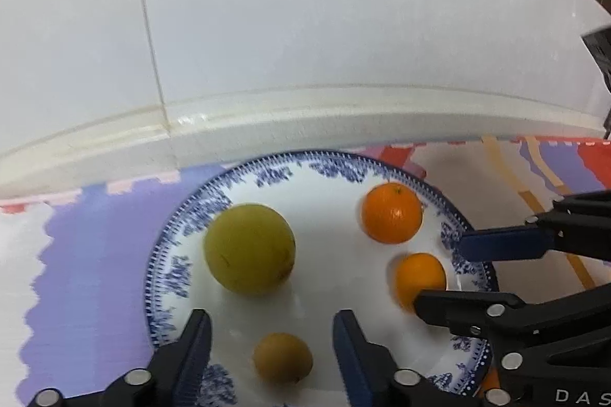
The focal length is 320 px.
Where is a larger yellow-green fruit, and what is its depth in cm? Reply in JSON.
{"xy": [248, 243], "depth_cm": 15.4}
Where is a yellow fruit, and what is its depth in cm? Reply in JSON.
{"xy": [282, 358], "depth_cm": 13.5}
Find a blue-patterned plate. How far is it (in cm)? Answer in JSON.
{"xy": [317, 190], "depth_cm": 23.4}
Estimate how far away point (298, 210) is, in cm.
22.4
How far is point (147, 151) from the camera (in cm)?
22.9
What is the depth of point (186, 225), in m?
0.205
